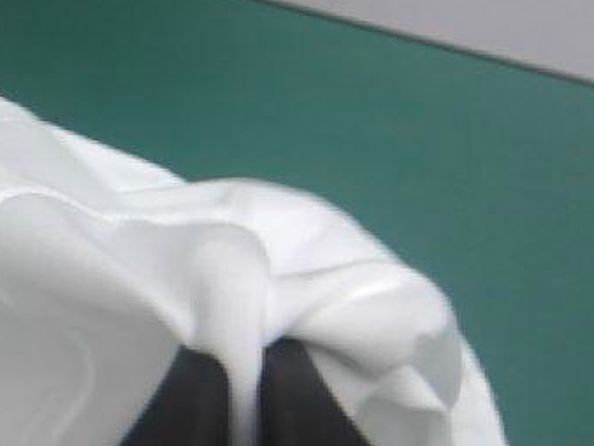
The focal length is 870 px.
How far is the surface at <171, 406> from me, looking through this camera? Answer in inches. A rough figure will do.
4 inches
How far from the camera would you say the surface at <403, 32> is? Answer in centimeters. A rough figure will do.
34 centimeters
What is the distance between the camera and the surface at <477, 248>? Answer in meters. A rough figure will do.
0.29 meters
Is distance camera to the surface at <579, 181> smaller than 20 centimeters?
No
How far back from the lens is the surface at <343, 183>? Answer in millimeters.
301 millimeters
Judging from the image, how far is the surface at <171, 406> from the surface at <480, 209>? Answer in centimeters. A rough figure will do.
22 centimeters
